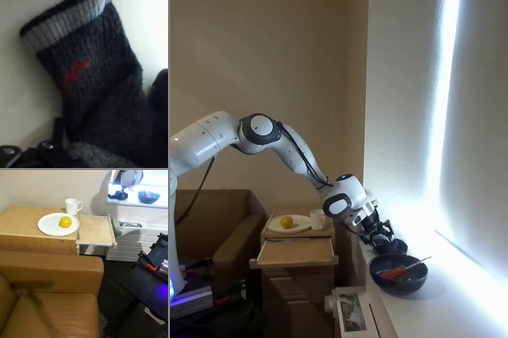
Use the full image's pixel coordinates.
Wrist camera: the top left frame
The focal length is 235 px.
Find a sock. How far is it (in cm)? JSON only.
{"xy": [99, 58], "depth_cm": 14.9}
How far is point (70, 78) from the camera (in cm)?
14.4
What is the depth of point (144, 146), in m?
0.15
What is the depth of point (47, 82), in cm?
14.9
